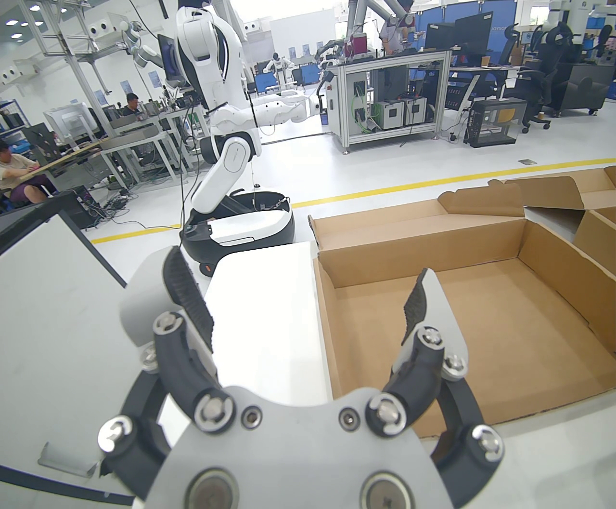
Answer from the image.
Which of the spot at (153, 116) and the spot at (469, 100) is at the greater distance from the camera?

The spot at (153, 116).

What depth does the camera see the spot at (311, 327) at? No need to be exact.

Approximately 331mm.

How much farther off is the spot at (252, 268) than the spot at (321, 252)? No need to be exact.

Approximately 104mm.

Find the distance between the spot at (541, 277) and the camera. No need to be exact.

Approximately 301mm.

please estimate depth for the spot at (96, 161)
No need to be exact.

Approximately 3124mm.

